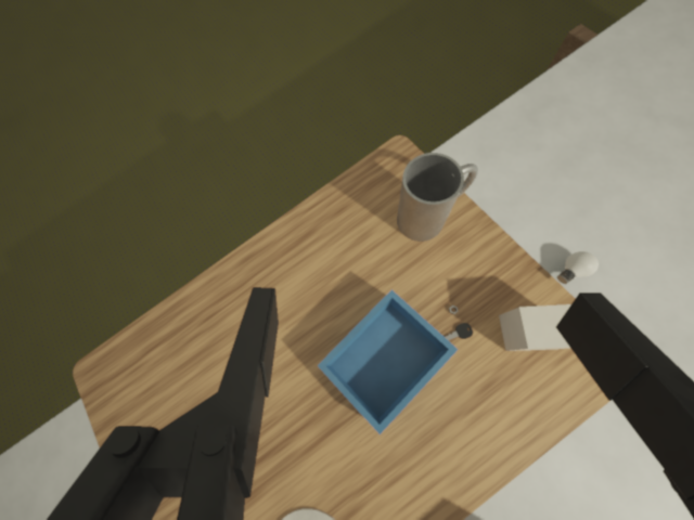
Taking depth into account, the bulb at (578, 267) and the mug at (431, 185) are twenty centimetres apart.
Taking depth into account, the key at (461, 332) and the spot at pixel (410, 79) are one hundred forty-nine centimetres apart.
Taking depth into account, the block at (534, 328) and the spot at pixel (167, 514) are forty-eight centimetres apart.
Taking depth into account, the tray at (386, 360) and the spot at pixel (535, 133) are forty centimetres apart.
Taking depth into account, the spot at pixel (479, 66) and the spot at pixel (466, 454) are one hundred sixty-eight centimetres apart.
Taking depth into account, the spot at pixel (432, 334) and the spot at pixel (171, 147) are one hundred sixty-six centimetres apart.
